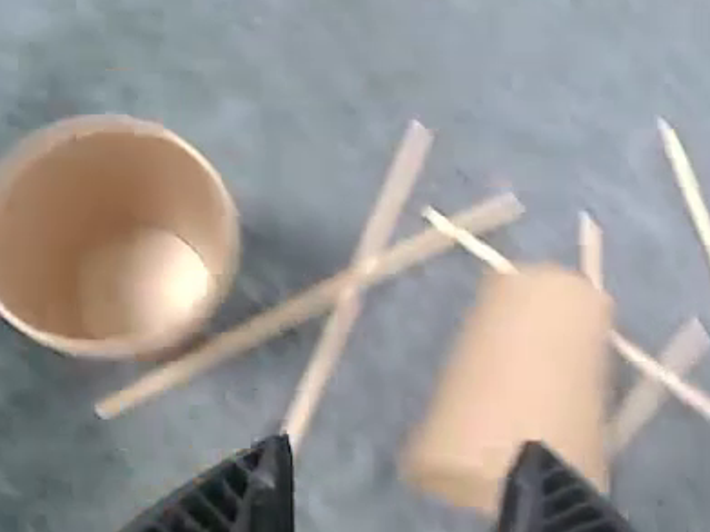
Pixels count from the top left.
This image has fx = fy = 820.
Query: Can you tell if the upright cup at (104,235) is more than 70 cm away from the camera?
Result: no
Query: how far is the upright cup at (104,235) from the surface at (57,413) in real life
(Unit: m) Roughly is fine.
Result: roughly 0.07 m
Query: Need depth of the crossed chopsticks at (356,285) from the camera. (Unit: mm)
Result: roughly 351 mm
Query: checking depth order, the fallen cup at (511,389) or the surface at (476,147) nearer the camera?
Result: the fallen cup at (511,389)
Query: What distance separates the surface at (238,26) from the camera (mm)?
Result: roughly 376 mm
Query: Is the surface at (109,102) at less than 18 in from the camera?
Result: yes
